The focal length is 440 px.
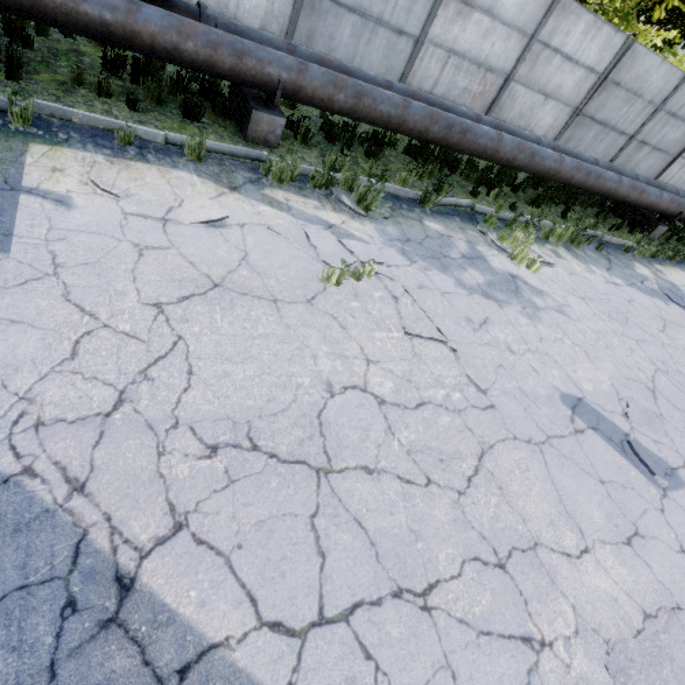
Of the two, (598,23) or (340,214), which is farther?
(598,23)

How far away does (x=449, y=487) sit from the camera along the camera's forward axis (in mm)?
3758

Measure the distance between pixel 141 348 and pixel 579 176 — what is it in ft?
35.1

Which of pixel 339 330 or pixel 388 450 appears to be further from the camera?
pixel 339 330

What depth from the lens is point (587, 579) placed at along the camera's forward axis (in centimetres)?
369

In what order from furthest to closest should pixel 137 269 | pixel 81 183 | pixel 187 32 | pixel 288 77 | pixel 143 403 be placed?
pixel 288 77
pixel 187 32
pixel 81 183
pixel 137 269
pixel 143 403

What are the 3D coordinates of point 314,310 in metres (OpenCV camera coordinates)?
(-0.31, -0.34, 4.70)

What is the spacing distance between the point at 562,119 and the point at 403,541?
13785 mm

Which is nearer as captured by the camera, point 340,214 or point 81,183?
point 81,183

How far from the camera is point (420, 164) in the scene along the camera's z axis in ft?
29.4

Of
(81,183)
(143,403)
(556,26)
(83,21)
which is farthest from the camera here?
(556,26)

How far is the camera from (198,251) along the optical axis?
460 cm

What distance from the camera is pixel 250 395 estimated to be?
357 centimetres

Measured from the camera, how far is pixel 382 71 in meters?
10.0

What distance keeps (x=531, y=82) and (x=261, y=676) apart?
13.7 metres

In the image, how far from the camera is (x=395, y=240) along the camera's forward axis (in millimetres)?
6676

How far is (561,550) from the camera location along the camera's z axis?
3.78 metres

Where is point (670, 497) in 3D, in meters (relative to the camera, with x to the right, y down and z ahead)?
(3.59, 1.71, 4.95)

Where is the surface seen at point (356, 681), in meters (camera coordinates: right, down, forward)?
(0.08, 1.94, 2.48)

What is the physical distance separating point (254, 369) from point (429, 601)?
2197mm

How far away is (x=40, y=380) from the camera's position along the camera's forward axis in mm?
2925

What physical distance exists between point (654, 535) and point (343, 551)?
3388mm

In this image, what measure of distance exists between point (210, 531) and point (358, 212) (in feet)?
17.2
